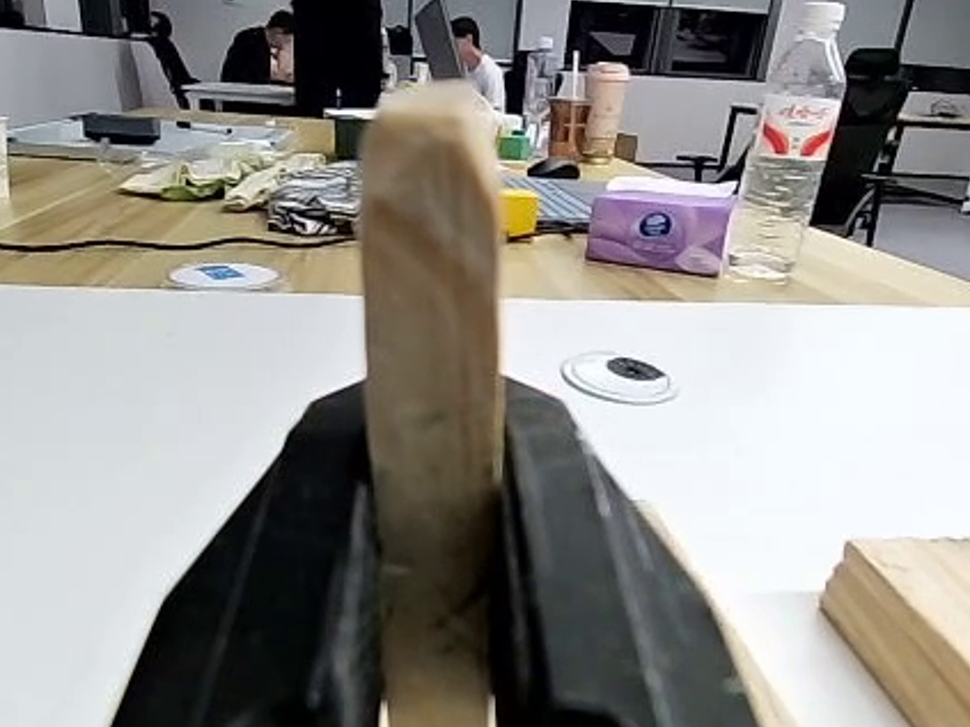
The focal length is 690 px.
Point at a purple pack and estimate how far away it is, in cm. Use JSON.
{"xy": [640, 230], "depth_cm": 59.5}
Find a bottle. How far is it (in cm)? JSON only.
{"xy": [808, 81], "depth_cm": 54.1}
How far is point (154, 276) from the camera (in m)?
0.472
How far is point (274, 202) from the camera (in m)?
0.628
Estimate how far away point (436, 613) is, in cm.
7.2
